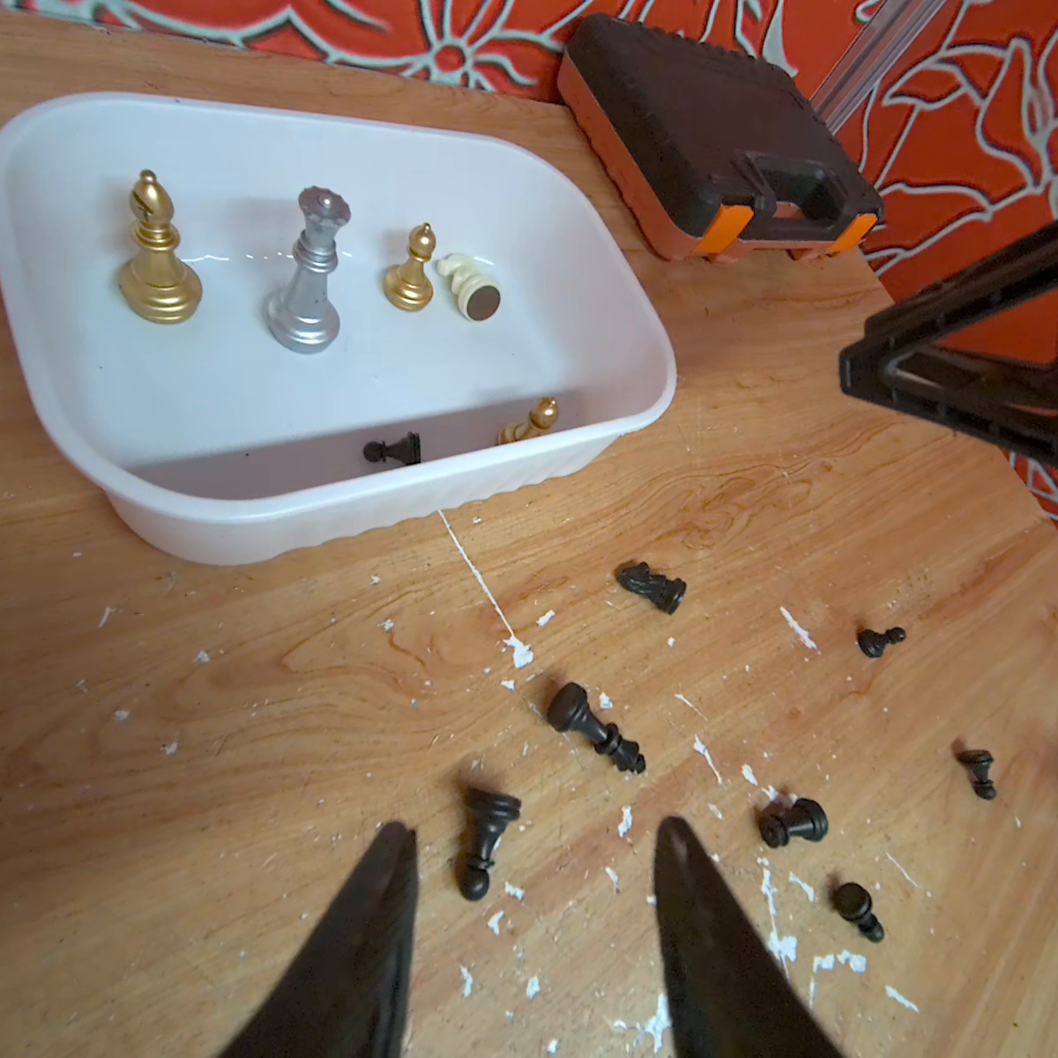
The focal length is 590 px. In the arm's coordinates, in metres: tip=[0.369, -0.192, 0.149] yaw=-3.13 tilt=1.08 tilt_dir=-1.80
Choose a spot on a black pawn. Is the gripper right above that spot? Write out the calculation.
Black pawn: at (488, 838)
Spot straight below the gripper: (370, 878)
Gap right in the picture ~ 0.036 m
Gap up in the picture ~ 0.012 m
Picture right, in the arm's axes = (cos(yaw), sin(yaw)) = (cos(-3.13), sin(-3.13)) = (-1.000, -0.012)
Picture up, in the arm's axes = (-sin(yaw), cos(yaw)) = (0.012, -1.000)
Move = gap right * picture right + gap up * picture up = 0.036 * (-1.000, -0.012) + 0.012 * (0.012, -1.000) = (-0.036, -0.012) m
Target = tip + move = (0.369, -0.192) + (-0.036, -0.012) = (0.333, -0.204) m
Distance to move = sqrt((-0.036)**2 + (-0.012)**2) = 0.038 m
Lined up (within 0.02 m)? 0.038 >= 0.02, so no
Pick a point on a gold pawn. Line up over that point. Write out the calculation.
Gold pawn: at (411, 270)
Spot straight below the gripper: (370, 878)
Gap right in the picture ~ -0.020 m, after correcting for the viewing angle (in raw pixels, the point is right of the landing spot)
Gap up in the picture ~ 0.242 m
Picture right, in the arm's axes = (cos(yaw), sin(yaw)) = (cos(-3.13), sin(-3.13)) = (-1.000, -0.012)
Picture up, in the arm's axes = (-sin(yaw), cos(yaw)) = (0.012, -1.000)
Move = gap right * picture right + gap up * picture up = -0.020 * (-1.000, -0.012) + 0.242 * (0.012, -1.000) = (0.023, -0.242) m
Target = tip + move = (0.369, -0.192) + (0.023, -0.242) = (0.392, -0.434) m
Distance to move = sqrt(0.023**2 + (-0.242)**2) = 0.243 m
Lined up before the move (within 0.02 m)? 0.243 >= 0.02, so no
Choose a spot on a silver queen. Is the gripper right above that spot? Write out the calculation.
Silver queen: at (308, 274)
Spot straight below the gripper: (370, 878)
Gap right in the picture ~ -0.063 m
Gap up in the picture ~ 0.197 m
Picture right, in the arm's axes = (cos(yaw), sin(yaw)) = (cos(-3.13), sin(-3.13)) = (-1.000, -0.012)
Picture up, in the arm's axes = (-sin(yaw), cos(yaw)) = (0.012, -1.000)
Move = gap right * picture right + gap up * picture up = -0.063 * (-1.000, -0.012) + 0.197 * (0.012, -1.000) = (0.065, -0.196) m
Target = tip + move = (0.369, -0.192) + (0.065, -0.196) = (0.434, -0.388) m
Distance to move = sqrt(0.065**2 + (-0.196)**2) = 0.206 m
Lined up (within 0.02 m)? 0.206 >= 0.02, so no
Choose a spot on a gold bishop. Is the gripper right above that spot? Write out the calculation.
Gold bishop: at (155, 252)
Spot straight below the gripper: (370, 878)
Gap right in the picture ~ -0.117 m
Gap up in the picture ~ 0.192 m
Picture right, in the arm's axes = (cos(yaw), sin(yaw)) = (cos(-3.13), sin(-3.13)) = (-1.000, -0.012)
Picture up, in the arm's axes = (-sin(yaw), cos(yaw)) = (0.012, -1.000)
Move = gap right * picture right + gap up * picture up = -0.117 * (-1.000, -0.012) + 0.192 * (0.012, -1.000) = (0.119, -0.191) m
Target = tip + move = (0.369, -0.192) + (0.119, -0.191) = (0.488, -0.383) m
Distance to move = sqrt(0.119**2 + (-0.191)**2) = 0.225 m
Lined up (within 0.02 m)? 0.225 >= 0.02, so no
